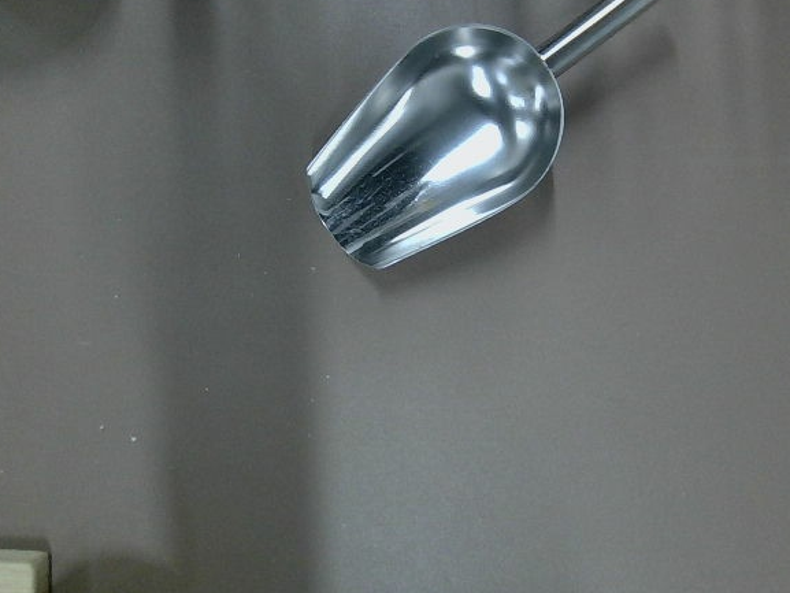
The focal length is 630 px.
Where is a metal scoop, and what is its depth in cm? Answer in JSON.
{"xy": [442, 144], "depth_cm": 34.6}
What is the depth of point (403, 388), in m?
0.369
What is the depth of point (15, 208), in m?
0.367
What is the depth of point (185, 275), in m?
0.368
